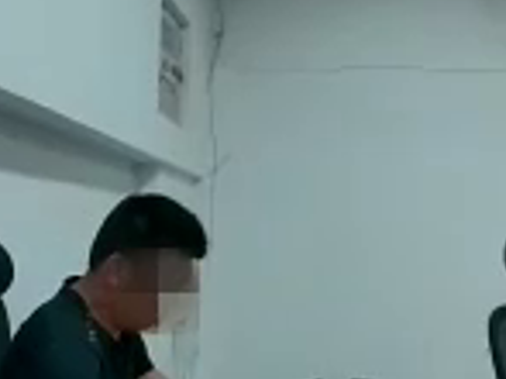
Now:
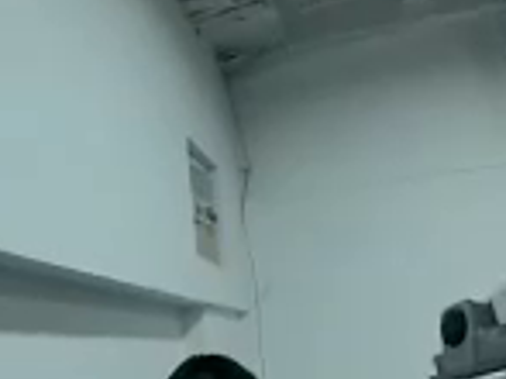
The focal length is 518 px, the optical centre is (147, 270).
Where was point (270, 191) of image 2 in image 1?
[242, 58]
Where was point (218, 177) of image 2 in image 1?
[190, 35]
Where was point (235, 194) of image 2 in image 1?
[205, 56]
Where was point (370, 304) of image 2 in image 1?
[326, 187]
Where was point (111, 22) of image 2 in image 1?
out of view
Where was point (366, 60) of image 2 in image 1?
out of view
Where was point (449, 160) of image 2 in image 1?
[428, 56]
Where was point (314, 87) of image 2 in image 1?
out of view
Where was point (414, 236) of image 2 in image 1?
[381, 125]
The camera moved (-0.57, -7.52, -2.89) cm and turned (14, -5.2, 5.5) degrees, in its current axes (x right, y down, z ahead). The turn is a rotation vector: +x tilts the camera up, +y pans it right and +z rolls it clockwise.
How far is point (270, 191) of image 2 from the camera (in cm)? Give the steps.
Same point in image 1: (242, 58)
Lens distortion: too large to triangulate
Estimated depth: about 286.4 cm
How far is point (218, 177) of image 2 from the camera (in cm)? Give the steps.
Same point in image 1: (190, 35)
Lens distortion: too large to triangulate
Estimated depth: about 257.6 cm
